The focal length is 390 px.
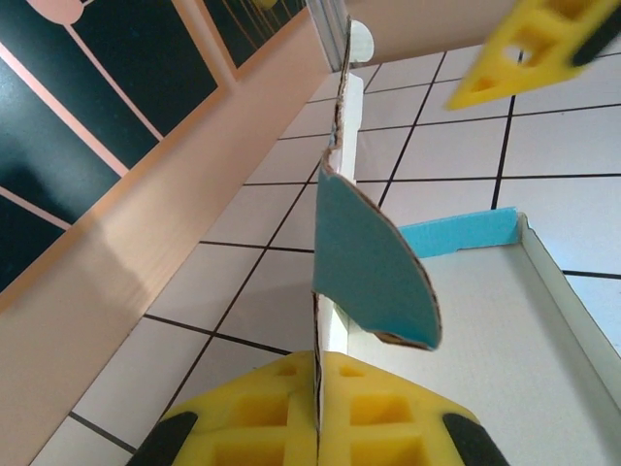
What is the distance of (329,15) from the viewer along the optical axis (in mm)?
609

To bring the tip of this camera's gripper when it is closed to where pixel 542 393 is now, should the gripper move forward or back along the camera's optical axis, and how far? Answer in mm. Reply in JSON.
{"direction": "forward", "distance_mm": 113}

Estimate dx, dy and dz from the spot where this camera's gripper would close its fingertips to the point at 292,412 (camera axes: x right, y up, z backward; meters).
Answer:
(-0.004, 0.004, 0.028)

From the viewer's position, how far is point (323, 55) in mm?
645

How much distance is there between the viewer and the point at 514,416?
0.20m

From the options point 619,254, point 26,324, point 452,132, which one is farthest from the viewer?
point 452,132

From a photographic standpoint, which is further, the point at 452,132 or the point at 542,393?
the point at 452,132

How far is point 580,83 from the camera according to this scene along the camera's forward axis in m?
0.38

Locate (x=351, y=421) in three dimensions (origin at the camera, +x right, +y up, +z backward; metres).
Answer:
(0.008, -0.034, -0.070)

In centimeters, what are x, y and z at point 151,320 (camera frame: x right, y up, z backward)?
(-15.2, -8.3, -37.1)

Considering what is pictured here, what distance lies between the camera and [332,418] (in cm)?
6.3

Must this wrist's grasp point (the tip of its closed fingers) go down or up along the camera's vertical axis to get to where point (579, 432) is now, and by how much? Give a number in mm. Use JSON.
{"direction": "down", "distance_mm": 64}

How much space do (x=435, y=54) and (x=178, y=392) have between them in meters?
0.55

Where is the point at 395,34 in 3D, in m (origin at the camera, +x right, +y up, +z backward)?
(0.138, 0.319, -0.607)

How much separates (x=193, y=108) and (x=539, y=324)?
1.259ft

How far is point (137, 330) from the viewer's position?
369 millimetres

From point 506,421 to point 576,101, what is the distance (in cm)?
32.1

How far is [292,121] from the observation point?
0.58 metres

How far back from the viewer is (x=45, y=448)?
0.31 meters

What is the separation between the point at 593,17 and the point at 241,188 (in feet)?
1.39

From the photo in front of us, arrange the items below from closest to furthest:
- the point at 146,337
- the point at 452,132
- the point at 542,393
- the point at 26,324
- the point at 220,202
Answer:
1. the point at 542,393
2. the point at 26,324
3. the point at 146,337
4. the point at 452,132
5. the point at 220,202

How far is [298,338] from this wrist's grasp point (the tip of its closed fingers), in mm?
205

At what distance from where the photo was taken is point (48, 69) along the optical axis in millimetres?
302

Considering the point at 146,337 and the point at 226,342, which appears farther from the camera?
the point at 146,337

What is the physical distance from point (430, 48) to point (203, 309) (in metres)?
0.52

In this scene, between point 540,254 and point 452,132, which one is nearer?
point 540,254

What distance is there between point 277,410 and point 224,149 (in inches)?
16.88
